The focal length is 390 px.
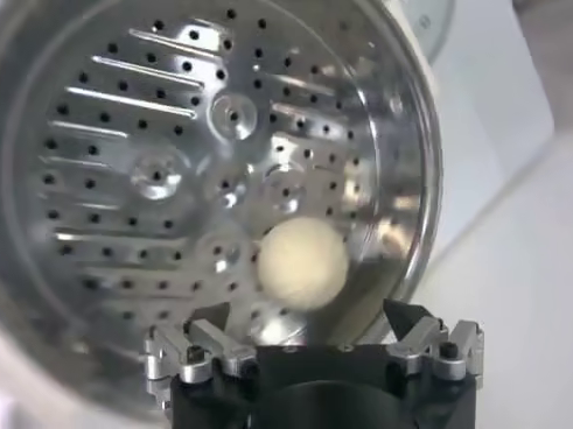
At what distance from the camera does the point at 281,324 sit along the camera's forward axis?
322mm

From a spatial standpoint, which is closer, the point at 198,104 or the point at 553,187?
the point at 198,104

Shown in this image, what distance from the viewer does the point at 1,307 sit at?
0.198 metres

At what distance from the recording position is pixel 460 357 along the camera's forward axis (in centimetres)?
14.8

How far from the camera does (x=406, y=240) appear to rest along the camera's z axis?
30.9 centimetres

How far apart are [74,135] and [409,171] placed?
0.802 ft

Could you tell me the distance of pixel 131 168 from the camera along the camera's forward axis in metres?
0.270

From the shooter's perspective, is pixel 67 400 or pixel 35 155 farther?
pixel 35 155

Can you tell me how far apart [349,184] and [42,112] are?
0.761ft

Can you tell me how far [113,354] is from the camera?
26.9 cm

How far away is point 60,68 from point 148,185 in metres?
0.091

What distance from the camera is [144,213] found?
10.91 inches

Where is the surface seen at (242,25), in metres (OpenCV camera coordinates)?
(-0.033, -0.143, 0.291)

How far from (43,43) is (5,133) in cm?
5.9

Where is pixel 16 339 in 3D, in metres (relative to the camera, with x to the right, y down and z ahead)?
(-0.142, 0.066, 0.201)

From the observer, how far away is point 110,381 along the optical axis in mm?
235

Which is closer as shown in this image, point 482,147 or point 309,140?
point 309,140

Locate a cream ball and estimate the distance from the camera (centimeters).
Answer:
(302, 262), 28.1 centimeters
